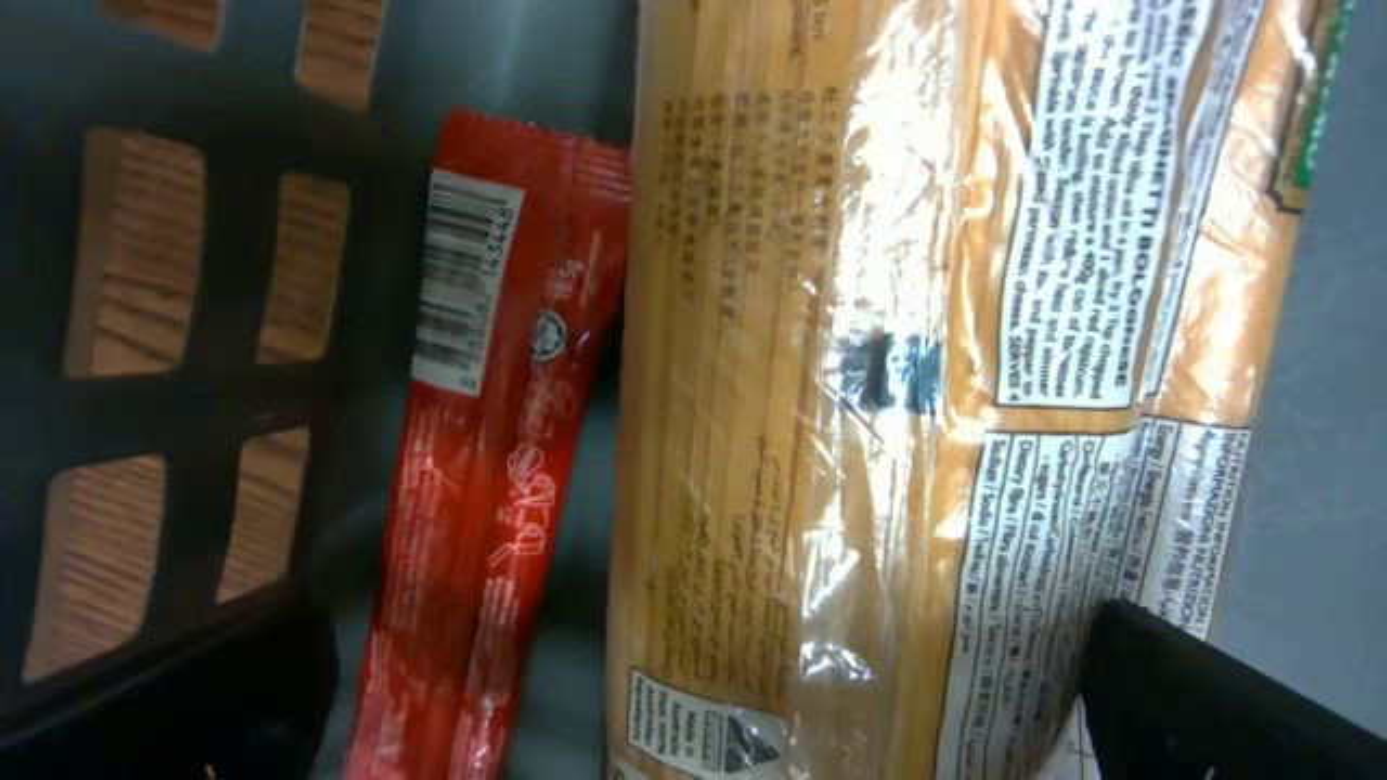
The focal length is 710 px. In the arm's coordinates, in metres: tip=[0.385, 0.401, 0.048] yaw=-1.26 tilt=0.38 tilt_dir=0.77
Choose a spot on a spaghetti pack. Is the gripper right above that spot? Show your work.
Spaghetti pack: at (870, 391)
Where the gripper would land: (688, 641)
Gap right in the image ≈ 0.021 m
Gap up in the image ≈ 0.036 m
Image right, in the arm's axes = (cos(yaw), sin(yaw)) = (cos(-1.26), sin(-1.26)) = (0.306, -0.952)
Image up, in the arm's axes = (-sin(yaw), cos(yaw)) = (0.952, 0.306)
Move = gap right × image right + gap up × image up = 0.021 × (0.306, -0.952) + 0.036 × (0.952, 0.306) = (0.041, -0.009) m
Goal = tip + move = (0.385, 0.401) + (0.041, -0.009) = (0.426, 0.392) m
Length of the move = √(0.041² + (-0.009)²) = 0.042 m
Lined up (within 0.02 m)? 0.042 ≥ 0.02, so no
